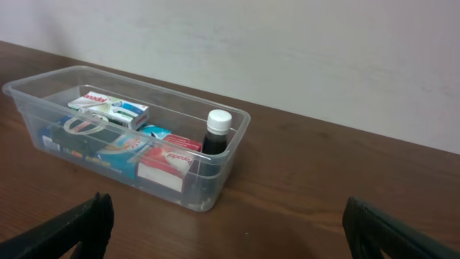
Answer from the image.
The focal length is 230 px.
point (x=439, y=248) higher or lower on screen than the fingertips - lower
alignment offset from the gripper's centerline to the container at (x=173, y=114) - left by 90 mm and down by 66 mm
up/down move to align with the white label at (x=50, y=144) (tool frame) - down by 88 mm
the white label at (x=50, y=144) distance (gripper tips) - 349 mm
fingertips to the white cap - 192 mm
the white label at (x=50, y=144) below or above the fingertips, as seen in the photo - above
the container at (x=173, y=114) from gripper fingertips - 304 mm
